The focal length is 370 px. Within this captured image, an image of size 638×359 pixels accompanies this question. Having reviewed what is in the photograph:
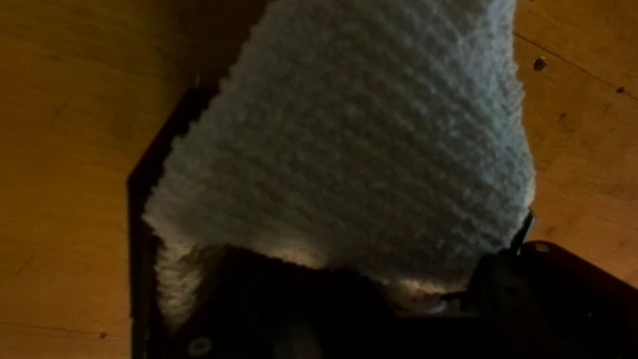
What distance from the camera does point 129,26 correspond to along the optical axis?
0.637 feet

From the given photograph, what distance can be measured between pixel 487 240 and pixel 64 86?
223 millimetres

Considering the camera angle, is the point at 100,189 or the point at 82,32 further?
the point at 100,189

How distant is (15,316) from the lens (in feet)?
0.845

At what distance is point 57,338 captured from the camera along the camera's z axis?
0.272m

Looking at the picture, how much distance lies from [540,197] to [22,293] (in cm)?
39.3

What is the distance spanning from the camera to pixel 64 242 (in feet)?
0.788

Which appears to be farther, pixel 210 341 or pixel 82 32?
pixel 82 32

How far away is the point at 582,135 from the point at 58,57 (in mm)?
354

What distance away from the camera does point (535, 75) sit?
9.89 inches

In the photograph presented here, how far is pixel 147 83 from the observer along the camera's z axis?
0.208 meters

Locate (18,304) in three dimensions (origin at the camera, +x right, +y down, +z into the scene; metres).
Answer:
(-0.209, 0.086, 0.254)

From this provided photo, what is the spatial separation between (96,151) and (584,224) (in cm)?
38.7

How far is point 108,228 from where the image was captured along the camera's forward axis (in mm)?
242

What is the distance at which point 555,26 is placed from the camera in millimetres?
239

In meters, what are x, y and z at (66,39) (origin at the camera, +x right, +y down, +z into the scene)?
(-0.133, -0.074, 0.191)

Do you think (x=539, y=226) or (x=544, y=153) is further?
(x=539, y=226)
